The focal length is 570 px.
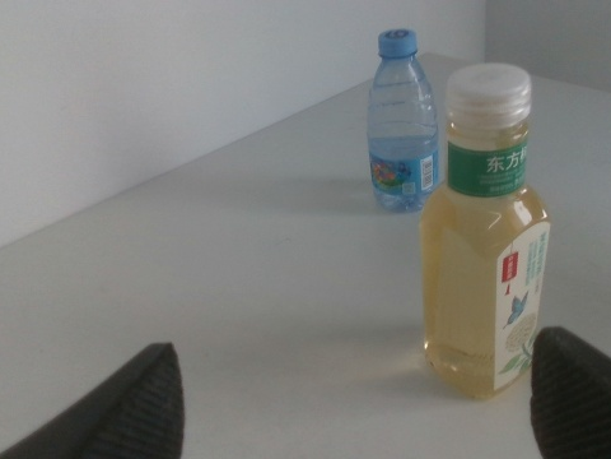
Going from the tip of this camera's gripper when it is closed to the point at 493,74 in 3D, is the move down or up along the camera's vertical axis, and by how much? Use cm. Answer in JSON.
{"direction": "up", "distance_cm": 10.1}

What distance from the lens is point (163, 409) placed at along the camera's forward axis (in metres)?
0.107

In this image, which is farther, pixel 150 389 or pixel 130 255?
pixel 130 255

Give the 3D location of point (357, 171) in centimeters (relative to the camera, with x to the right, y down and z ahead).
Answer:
(5.5, -6.2, 61.4)

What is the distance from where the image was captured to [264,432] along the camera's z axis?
14.44 inches

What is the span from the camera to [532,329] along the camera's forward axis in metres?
0.338

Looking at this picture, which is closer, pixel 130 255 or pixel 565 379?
pixel 565 379

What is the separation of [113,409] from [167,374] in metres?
0.019

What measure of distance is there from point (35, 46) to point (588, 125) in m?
0.561

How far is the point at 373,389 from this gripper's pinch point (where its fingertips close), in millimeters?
275

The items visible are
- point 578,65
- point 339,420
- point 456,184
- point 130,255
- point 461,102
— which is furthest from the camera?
point 578,65

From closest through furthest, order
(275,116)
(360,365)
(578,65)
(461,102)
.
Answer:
1. (461,102)
2. (360,365)
3. (275,116)
4. (578,65)

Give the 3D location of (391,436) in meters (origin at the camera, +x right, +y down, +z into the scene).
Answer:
(0.052, 0.126, 0.349)

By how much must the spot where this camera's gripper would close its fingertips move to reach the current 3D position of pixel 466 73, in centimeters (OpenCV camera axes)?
(6.3, -10.3, 14.9)

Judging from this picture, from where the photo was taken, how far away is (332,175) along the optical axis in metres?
0.614

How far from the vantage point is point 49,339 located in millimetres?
471

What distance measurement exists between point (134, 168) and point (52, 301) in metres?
0.183

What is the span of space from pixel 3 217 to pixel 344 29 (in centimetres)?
44.1

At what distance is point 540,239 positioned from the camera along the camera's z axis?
0.296m

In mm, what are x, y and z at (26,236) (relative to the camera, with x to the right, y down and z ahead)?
(-278, 7, 602)

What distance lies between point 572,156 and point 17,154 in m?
0.542

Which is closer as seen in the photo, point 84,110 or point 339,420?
point 339,420

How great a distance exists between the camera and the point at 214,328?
45.1 cm

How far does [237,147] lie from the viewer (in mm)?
697

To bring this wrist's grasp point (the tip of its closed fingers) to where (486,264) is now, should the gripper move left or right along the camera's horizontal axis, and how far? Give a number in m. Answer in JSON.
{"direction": "right", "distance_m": 0.078}

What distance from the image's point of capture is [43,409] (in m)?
0.412

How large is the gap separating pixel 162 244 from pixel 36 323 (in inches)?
4.86
